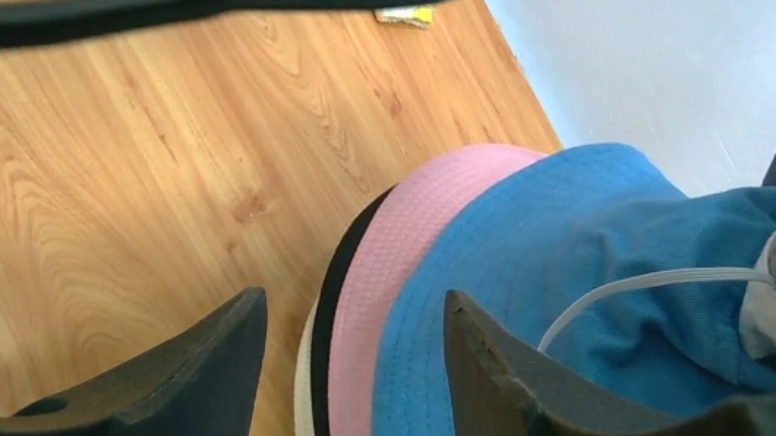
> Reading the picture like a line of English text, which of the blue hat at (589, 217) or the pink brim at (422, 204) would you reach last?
The blue hat
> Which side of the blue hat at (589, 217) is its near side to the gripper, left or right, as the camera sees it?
Left
